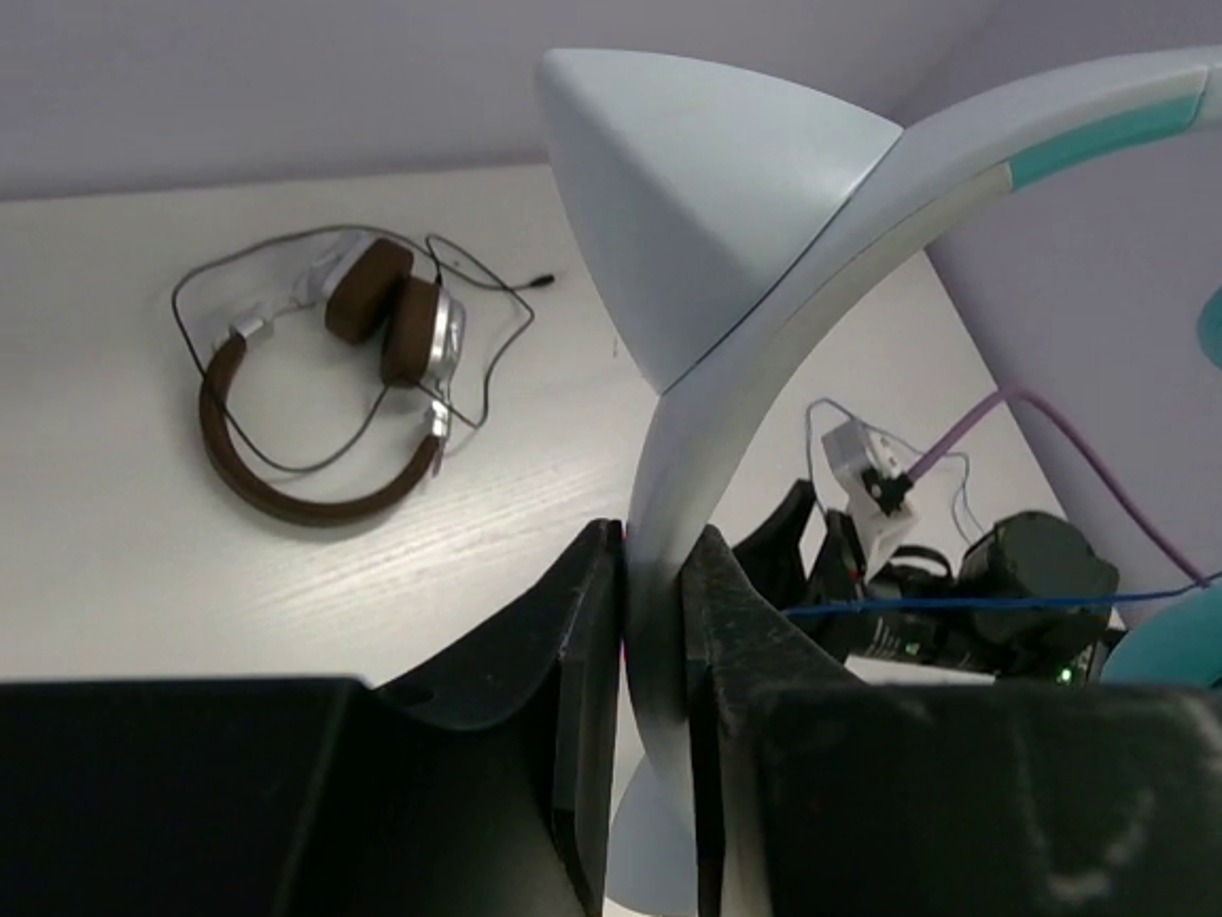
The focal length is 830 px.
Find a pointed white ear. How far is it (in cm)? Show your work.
Pixel: (701, 170)
Opposite edges: (543, 63), (789, 268)
Size in the image = √((789 − 543)² + (268 − 63)²) = 320 px
Actual size ≈ 4.3 cm
Depth = focal length × actual size / size in the image = 830 × 4.3 / 320 = 11.2 cm
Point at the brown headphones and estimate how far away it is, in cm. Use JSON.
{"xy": [365, 287], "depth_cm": 54.5}
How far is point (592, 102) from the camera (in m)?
0.106
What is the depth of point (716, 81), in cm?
10.8
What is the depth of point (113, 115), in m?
0.508
